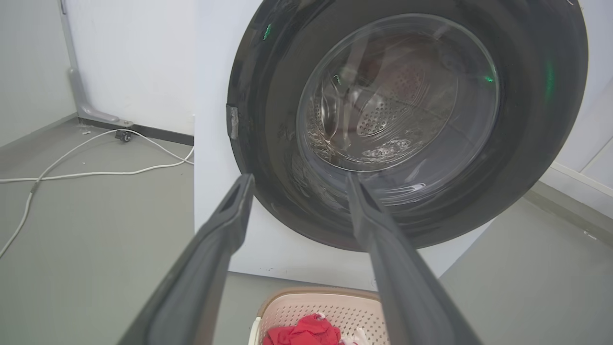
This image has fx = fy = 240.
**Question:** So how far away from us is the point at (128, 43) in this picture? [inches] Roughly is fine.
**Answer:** approximately 33 in

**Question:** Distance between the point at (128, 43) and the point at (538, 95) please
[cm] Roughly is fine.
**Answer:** approximately 117 cm

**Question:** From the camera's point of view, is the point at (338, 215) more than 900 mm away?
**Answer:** no

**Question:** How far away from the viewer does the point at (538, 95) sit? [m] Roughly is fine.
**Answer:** approximately 0.31 m

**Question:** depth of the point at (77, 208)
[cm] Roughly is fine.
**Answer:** approximately 67 cm

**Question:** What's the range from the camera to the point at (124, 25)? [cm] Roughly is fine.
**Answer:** approximately 81 cm

